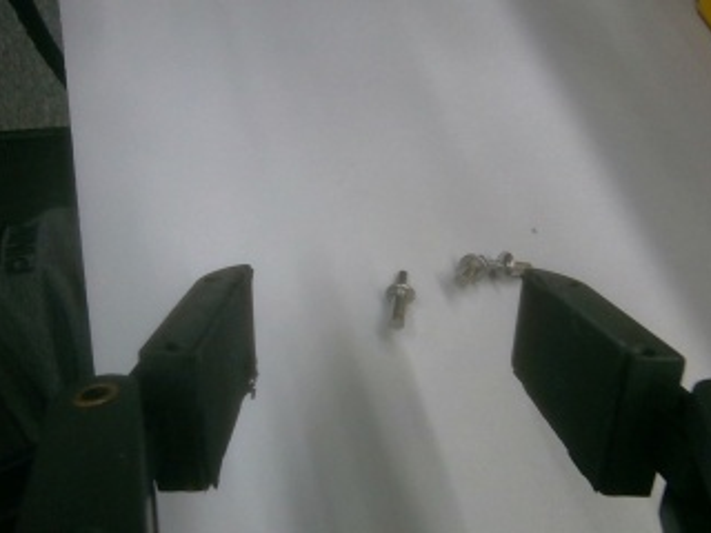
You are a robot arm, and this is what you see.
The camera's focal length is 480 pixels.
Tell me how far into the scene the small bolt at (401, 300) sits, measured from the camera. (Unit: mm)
147
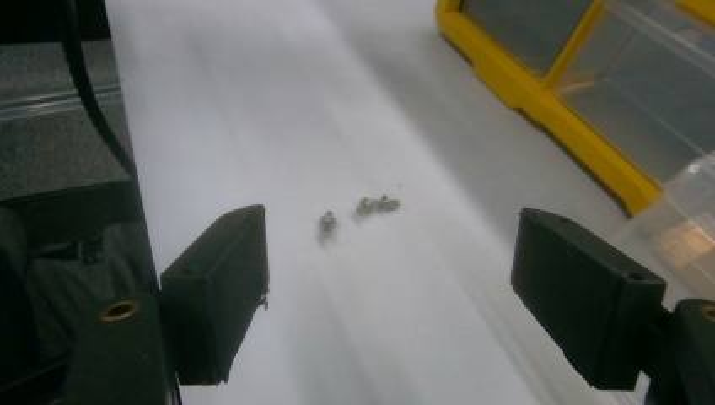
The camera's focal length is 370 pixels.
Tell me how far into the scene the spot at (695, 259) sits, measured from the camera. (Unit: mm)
200
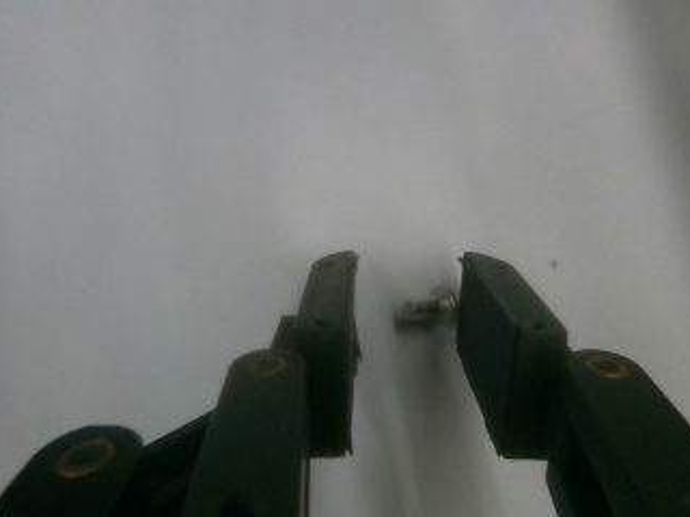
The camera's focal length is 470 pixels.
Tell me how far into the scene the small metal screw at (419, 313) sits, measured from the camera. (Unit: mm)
111
